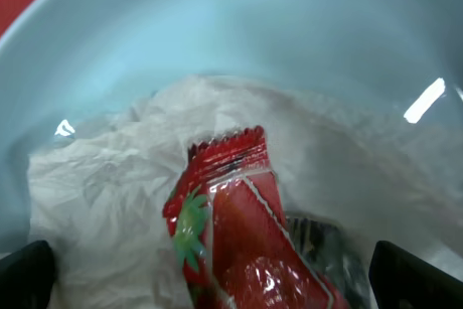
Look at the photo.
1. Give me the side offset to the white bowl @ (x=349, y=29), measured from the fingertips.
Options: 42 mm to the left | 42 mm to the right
42 mm to the right
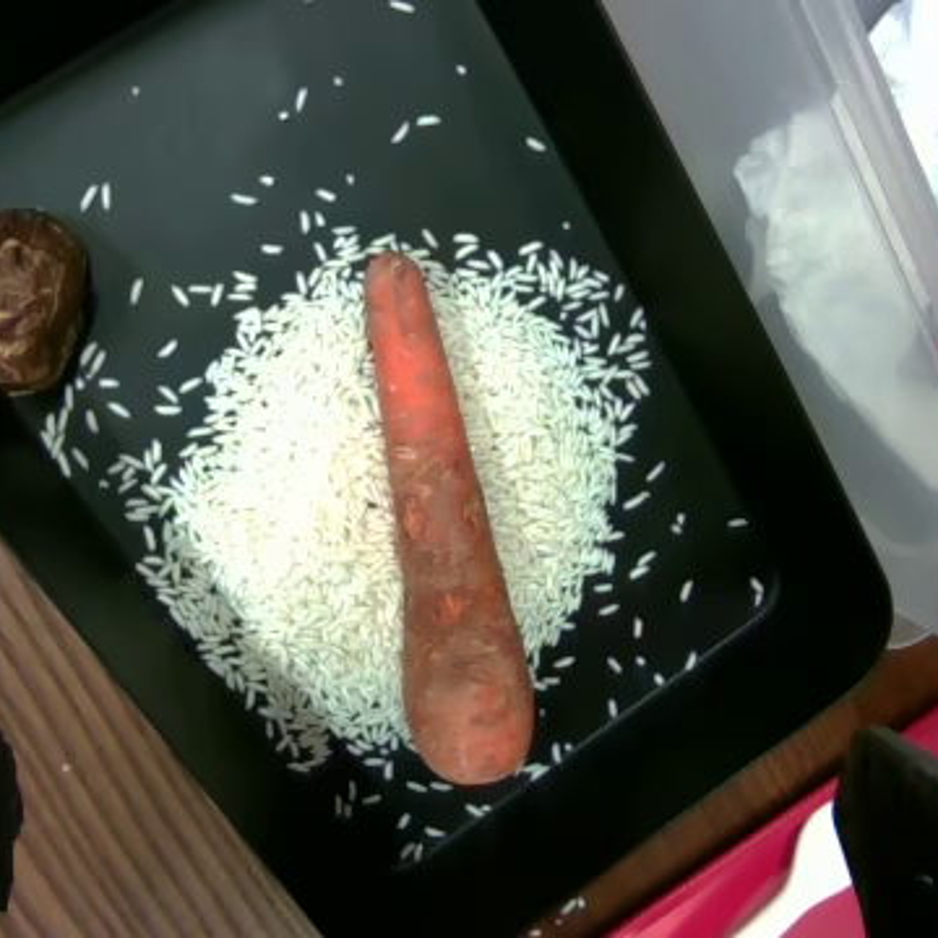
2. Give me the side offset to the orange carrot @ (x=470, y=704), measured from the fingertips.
10 mm to the right
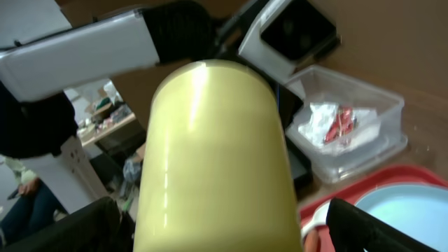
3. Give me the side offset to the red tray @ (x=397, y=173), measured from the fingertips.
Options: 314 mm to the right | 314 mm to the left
314 mm to the right
